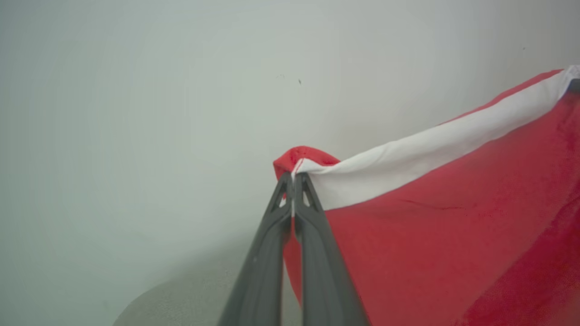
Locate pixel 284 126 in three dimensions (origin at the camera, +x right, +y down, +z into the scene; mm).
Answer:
(-12, -93, 446)

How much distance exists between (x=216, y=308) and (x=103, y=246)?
0.32 meters

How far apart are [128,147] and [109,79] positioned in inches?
4.55

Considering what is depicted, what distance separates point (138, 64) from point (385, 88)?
0.47 m

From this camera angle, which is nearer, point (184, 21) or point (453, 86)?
point (184, 21)

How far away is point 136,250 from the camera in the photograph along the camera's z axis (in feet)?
1.58

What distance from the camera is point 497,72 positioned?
520 mm

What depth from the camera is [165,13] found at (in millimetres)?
325

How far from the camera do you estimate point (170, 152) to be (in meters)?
0.41

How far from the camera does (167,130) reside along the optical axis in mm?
395

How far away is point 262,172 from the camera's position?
476 mm

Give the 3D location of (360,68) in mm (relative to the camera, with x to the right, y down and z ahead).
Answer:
(140, -209, 433)

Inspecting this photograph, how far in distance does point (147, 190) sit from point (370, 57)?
0.52m

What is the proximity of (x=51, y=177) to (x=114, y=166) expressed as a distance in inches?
4.46

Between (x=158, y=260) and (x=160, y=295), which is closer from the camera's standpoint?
(x=160, y=295)

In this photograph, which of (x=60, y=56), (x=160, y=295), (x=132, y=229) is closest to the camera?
(x=60, y=56)

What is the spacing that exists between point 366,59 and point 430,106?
213 millimetres

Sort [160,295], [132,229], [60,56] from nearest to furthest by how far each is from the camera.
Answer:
[60,56] → [160,295] → [132,229]

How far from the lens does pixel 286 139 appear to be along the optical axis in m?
0.46

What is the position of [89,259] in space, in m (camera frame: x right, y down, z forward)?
(-0.445, 0.194, 0.461)

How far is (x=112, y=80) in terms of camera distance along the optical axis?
1.126 feet

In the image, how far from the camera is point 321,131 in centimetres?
47.1

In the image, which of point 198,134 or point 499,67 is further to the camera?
point 499,67
